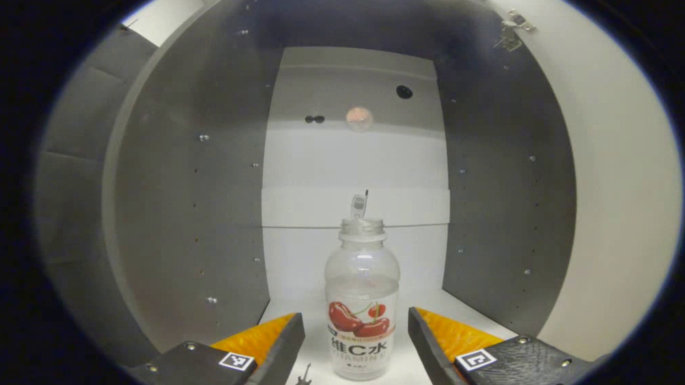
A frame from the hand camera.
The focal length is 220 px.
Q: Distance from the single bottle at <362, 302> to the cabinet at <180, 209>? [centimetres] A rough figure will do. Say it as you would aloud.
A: Sixteen centimetres.
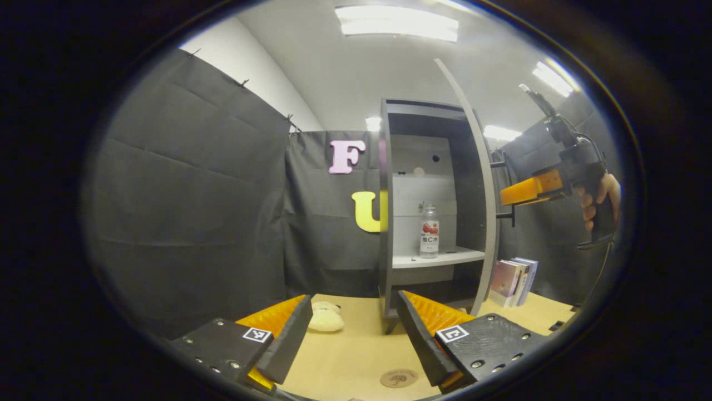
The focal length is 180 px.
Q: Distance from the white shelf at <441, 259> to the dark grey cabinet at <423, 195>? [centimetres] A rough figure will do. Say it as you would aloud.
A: Thirty-eight centimetres.
